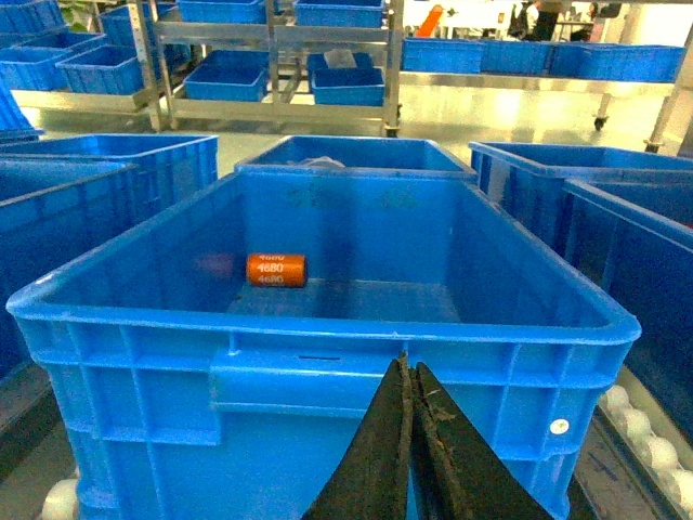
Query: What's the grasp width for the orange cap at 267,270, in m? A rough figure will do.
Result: ~0.04 metres
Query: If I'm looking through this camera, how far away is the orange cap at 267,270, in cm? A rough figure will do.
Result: ~59 centimetres
